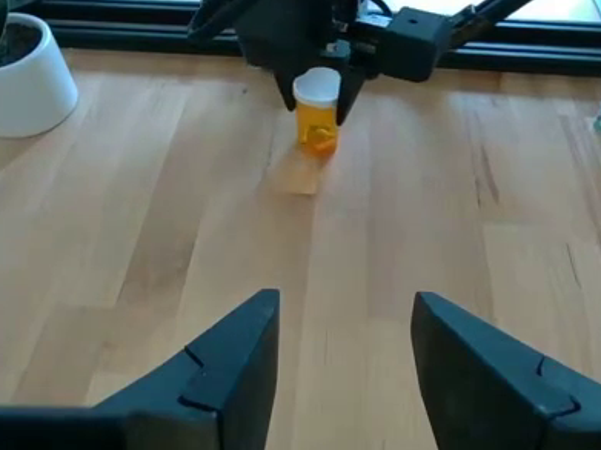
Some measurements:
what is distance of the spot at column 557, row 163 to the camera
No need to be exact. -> 0.46 meters
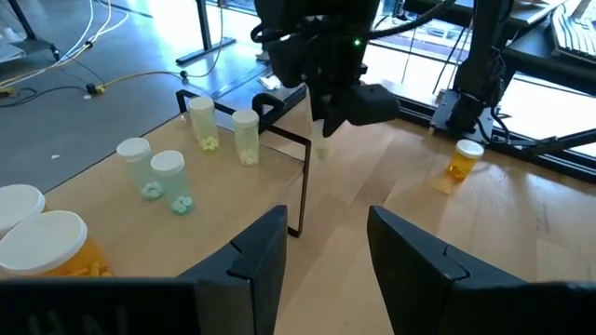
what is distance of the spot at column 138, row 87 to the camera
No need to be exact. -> 2.51 meters
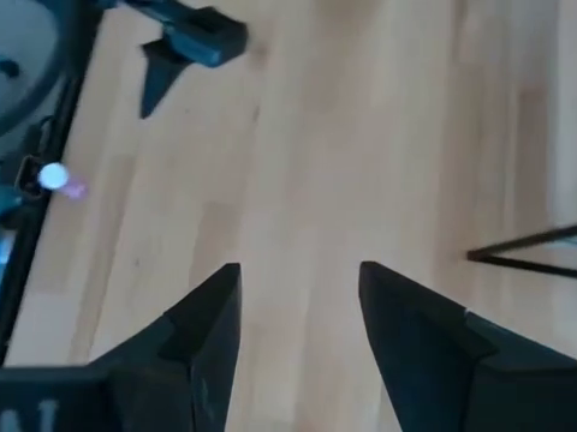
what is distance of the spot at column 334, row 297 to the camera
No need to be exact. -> 0.46 meters
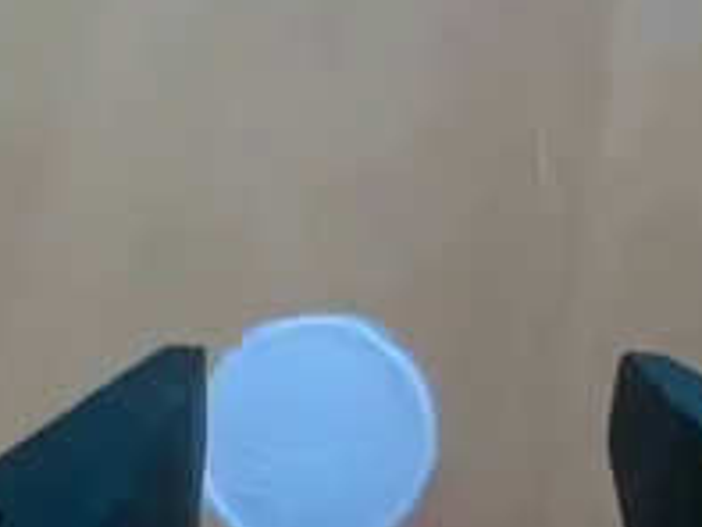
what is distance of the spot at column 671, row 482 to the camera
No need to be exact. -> 0.09 meters
